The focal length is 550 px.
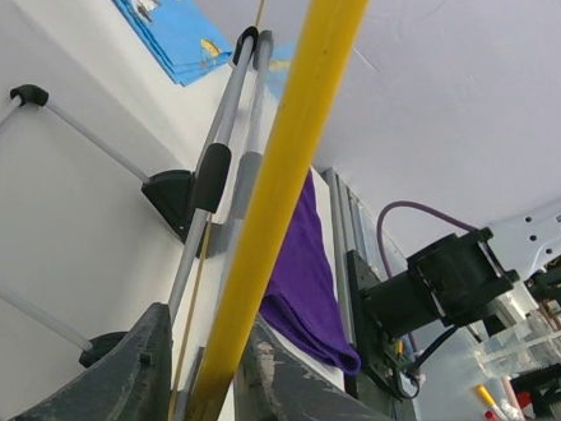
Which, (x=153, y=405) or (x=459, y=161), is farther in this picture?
(x=459, y=161)

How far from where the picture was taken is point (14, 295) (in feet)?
0.77

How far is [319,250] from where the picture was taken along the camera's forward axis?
58.6 centimetres

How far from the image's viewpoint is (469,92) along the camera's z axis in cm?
81.9

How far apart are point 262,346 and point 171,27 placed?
1.779ft

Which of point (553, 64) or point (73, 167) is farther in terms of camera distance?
point (553, 64)

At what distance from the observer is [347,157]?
87.4 centimetres

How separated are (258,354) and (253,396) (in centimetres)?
1.1

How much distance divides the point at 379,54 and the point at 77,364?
652 mm

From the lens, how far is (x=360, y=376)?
1.705ft

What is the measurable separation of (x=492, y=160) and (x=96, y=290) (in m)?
0.73

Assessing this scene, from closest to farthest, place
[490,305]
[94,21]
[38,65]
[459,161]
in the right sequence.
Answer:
1. [38,65]
2. [94,21]
3. [490,305]
4. [459,161]

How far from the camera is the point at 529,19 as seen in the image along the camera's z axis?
767 millimetres

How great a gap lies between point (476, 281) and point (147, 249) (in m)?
0.35

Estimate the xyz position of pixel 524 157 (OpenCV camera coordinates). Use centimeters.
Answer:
(35.6, -7.7, 87.1)

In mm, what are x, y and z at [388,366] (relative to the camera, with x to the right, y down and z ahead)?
(109, 162, 580)

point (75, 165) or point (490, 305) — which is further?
point (490, 305)

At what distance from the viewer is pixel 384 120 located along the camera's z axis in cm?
84.3

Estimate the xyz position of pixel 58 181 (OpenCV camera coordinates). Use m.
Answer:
(-0.131, -0.017, 0.311)

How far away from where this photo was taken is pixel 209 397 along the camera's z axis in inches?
3.98

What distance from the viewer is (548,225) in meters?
0.56

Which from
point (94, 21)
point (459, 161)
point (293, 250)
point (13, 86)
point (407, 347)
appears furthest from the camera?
point (459, 161)

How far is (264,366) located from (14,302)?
7.08 inches
